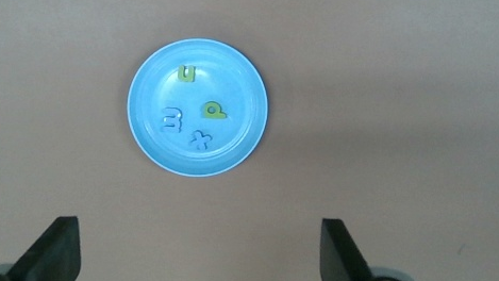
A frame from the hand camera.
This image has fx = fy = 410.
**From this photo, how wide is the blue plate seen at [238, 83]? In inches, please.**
7.9

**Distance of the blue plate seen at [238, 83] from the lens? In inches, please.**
23.9

